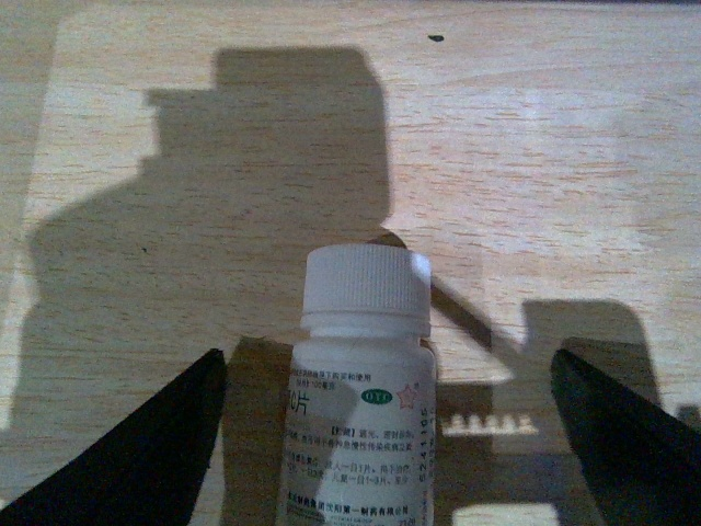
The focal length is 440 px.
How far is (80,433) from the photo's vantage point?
0.098 m

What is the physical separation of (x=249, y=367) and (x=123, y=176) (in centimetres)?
6.0

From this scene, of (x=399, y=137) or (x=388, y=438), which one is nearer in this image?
(x=388, y=438)

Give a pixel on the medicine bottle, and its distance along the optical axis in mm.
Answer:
[362,384], 76 mm

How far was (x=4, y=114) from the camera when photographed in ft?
0.385

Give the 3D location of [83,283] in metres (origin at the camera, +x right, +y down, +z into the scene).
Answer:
(-0.066, 0.004, 0.107)

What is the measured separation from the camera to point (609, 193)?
0.351 ft

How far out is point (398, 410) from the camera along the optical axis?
76 millimetres

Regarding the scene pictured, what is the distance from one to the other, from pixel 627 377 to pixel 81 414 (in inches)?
4.92

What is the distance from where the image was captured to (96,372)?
10.2 cm

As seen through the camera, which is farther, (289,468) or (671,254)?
(671,254)

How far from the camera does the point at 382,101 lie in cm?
11.5

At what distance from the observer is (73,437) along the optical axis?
98 mm

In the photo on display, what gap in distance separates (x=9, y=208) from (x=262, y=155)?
0.067 metres

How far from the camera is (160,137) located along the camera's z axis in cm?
11.5

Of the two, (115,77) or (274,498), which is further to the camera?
(115,77)

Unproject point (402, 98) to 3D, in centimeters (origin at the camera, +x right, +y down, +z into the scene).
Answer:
(1.4, -4.5, 11.5)

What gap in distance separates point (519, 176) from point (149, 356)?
0.100 meters

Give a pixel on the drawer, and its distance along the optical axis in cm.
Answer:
(525, 164), 11.0 cm
